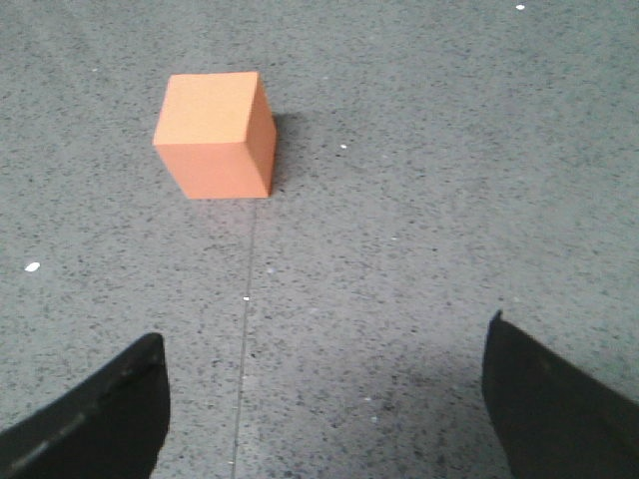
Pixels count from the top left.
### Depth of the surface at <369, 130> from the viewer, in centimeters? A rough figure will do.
37 centimeters.

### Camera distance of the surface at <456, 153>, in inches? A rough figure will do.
14 inches.

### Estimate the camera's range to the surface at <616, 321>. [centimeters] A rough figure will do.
28 centimeters.

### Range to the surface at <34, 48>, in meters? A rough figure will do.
0.47 meters.

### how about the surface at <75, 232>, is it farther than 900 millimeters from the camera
Nope.

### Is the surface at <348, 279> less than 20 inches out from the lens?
Yep.

